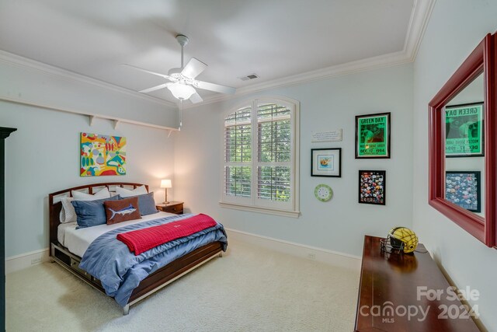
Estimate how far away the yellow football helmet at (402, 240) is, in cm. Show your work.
Endpoints: (381, 240), (418, 240)
Actual span ≈ 29.0 cm
Span in the image = 418 - 381 = 37 px
Focal length ≈ 220 px
Depth = focal length · actual span / span in the image = 220 · 29.0 / 37 = 172.4 cm
